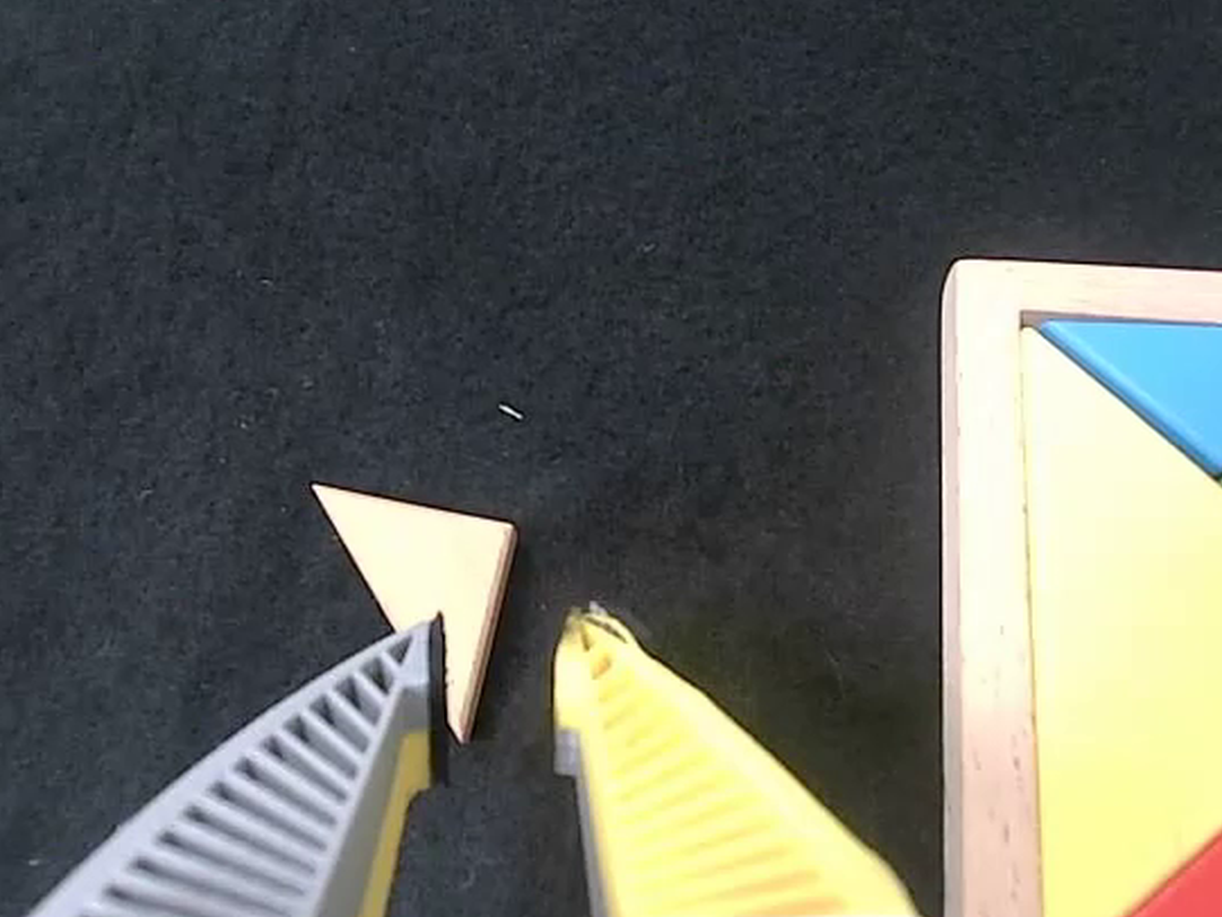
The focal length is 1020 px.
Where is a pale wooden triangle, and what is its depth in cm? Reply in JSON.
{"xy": [425, 568], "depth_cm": 16.2}
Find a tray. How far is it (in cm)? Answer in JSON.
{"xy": [979, 619], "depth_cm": 15.1}
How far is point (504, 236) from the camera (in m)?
0.191
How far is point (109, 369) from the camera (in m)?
0.194
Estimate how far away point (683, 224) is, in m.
0.186
